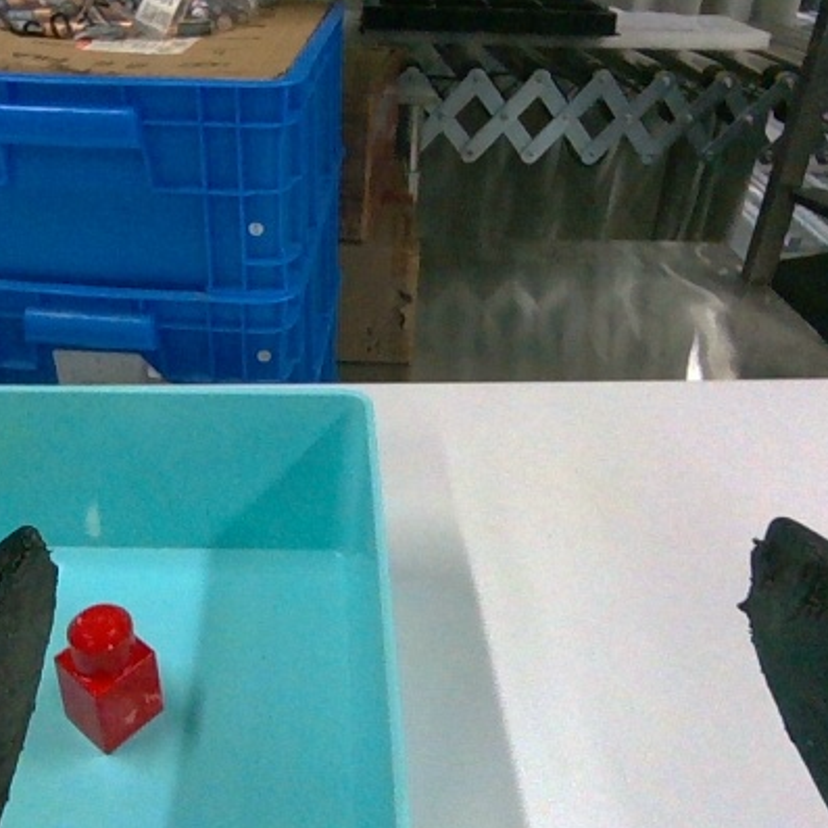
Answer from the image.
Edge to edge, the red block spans 4 cm.
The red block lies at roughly 34 cm from the camera.
